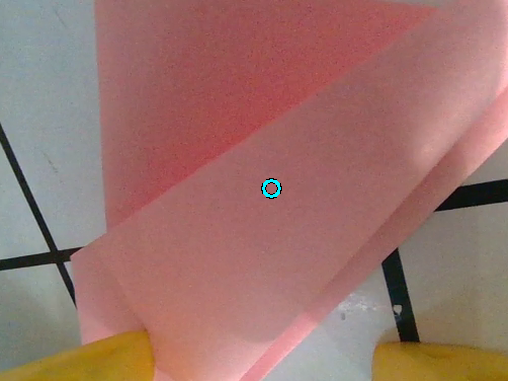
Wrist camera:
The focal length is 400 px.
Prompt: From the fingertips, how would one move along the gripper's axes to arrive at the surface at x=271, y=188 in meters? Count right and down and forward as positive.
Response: [0.000, -0.040, 0.004]

